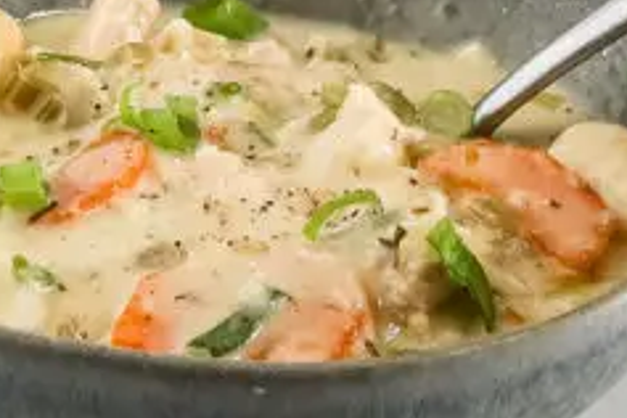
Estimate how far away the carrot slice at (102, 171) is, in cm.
71.6
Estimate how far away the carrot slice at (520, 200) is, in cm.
71.1
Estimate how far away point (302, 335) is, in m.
0.66
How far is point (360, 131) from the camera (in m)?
0.72
